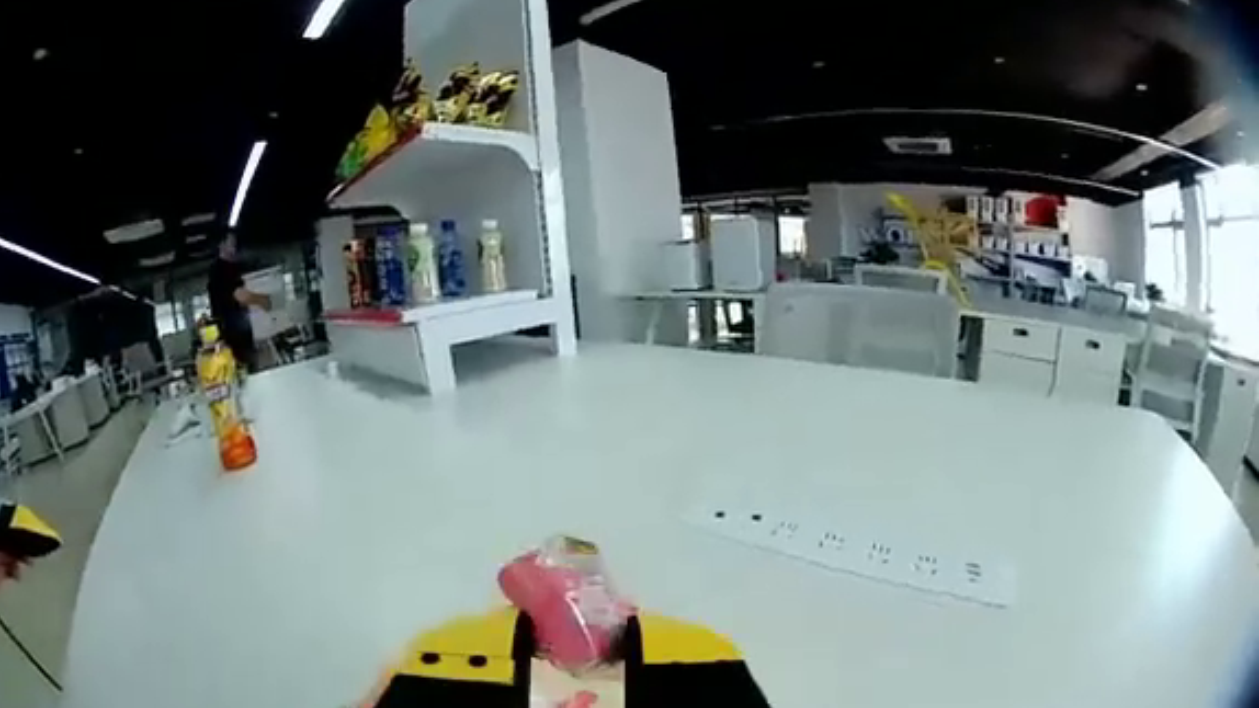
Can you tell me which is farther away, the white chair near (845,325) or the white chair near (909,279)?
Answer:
white chair near (909,279)
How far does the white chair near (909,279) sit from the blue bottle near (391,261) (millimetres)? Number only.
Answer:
1849
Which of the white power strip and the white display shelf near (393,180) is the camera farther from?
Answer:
white display shelf
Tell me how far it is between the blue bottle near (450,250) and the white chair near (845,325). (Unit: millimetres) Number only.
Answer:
956
